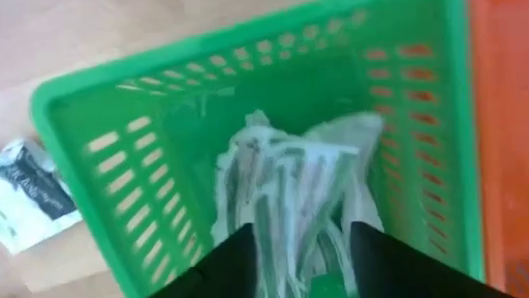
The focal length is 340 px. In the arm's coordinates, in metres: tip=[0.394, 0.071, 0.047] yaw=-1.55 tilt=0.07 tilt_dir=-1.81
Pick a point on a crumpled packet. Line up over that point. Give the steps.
Crumpled packet: pixel (292, 197)
Going straight down, the gripper lands at: (298, 221)
Error right in the picture ≈ -0.003 m
Error up in the picture ≈ 0.009 m
Picture right, in the arm's axes = (cos(yaw), sin(yaw)) = (cos(-1.55), sin(-1.55)) = (0.021, -1.000)
Picture up, in the arm's axes = (-sin(yaw), cos(yaw)) = (1.000, 0.021)
Move = error right · picture right + error up · picture up = -0.003 · (0.021, -1.000) + 0.009 · (1.000, 0.021) = (0.009, 0.003) m
Target = tip + move = (0.394, 0.071) + (0.009, 0.003) = (0.403, 0.074) m
Length of the move = √(0.009² + 0.003²) = 0.009 m
Lined up to begin with (within 0.02 m)? 0.009 < 0.02, so yes
